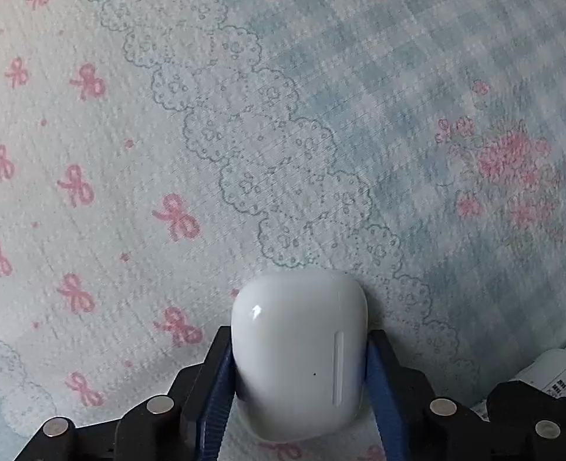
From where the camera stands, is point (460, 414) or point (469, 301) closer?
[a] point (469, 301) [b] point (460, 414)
b
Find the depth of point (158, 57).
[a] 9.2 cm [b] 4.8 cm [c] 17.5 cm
a
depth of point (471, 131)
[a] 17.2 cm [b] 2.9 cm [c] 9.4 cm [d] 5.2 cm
c
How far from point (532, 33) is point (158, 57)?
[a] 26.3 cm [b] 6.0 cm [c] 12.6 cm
c
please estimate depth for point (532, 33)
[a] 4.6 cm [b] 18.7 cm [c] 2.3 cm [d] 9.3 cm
d
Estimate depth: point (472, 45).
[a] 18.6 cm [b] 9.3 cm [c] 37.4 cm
b
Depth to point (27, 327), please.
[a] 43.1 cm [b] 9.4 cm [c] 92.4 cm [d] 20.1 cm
b
